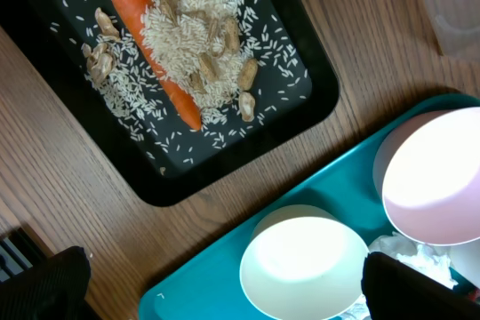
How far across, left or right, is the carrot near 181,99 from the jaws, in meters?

Left: 0.037 meters.

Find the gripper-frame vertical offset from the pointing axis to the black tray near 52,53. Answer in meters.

Up: 0.047 meters.

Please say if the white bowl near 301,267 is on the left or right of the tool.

Right.

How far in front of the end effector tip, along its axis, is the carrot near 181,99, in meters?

Approx. 0.167 meters.

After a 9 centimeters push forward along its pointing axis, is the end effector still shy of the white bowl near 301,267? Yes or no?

Yes.

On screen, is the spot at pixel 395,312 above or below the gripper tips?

Below.

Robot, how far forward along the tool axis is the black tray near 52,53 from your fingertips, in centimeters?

Approx. 18.3 centimeters.

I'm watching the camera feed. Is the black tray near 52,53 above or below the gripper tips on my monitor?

Above.

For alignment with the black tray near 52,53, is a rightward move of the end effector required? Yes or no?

No.

